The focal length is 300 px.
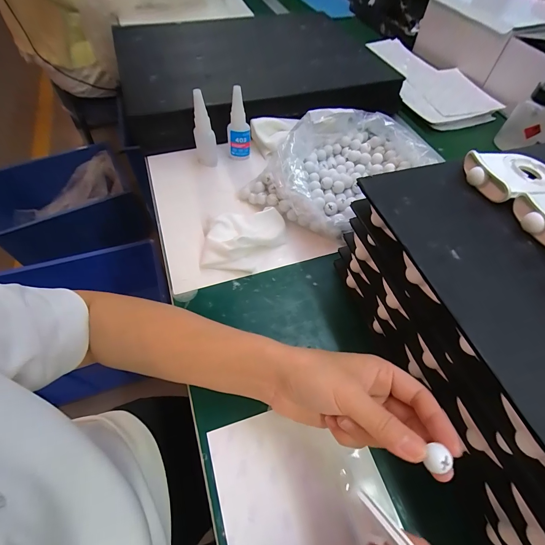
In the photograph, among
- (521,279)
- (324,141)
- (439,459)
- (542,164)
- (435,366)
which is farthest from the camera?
(324,141)

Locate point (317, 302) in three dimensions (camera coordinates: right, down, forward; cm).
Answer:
(5.4, 3.6, 35.7)

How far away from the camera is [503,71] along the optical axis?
616mm

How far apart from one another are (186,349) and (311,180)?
285mm

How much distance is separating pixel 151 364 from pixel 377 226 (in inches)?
9.46

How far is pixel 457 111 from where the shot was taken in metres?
0.617

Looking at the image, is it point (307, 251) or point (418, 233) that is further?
point (307, 251)

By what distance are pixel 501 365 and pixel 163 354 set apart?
0.247 m

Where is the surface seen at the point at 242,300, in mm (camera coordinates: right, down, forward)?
(-35, 32, 347)

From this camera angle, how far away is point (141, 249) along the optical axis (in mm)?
1029

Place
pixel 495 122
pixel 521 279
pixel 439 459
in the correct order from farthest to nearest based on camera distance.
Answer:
pixel 495 122
pixel 521 279
pixel 439 459

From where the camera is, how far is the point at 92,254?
102.0 cm

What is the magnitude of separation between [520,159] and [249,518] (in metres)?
0.402

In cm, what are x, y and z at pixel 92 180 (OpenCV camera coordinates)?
(-77.8, -39.9, 129.6)

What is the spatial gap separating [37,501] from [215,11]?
112.8 cm

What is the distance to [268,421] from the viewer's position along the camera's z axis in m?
0.281

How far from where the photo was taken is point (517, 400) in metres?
0.169

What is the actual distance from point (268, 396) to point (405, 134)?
1.299 ft

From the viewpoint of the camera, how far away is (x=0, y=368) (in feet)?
0.683

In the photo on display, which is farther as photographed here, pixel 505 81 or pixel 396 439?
pixel 505 81

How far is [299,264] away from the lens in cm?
38.2

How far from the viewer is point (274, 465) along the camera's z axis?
263 millimetres

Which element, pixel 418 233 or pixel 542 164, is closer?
pixel 418 233
